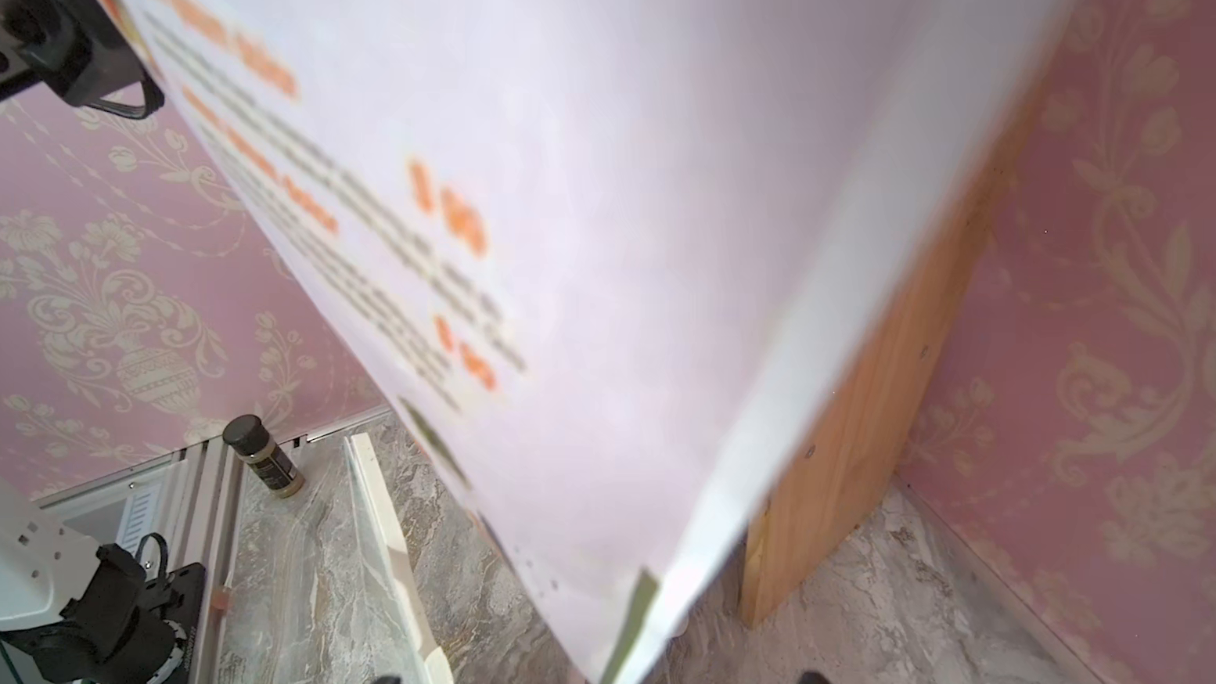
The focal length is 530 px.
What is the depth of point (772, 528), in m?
0.37
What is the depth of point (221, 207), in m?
0.60
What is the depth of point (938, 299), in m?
0.35
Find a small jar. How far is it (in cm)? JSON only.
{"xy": [248, 437], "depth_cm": 60.7}
